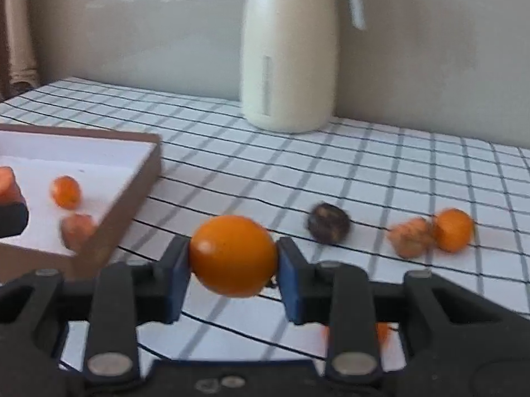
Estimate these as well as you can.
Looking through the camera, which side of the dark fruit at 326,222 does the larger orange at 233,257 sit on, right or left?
Left
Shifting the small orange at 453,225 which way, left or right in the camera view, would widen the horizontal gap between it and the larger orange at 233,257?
Right
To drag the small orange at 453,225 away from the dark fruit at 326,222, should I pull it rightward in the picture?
Yes
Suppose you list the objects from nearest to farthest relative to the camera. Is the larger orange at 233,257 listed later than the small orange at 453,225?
No
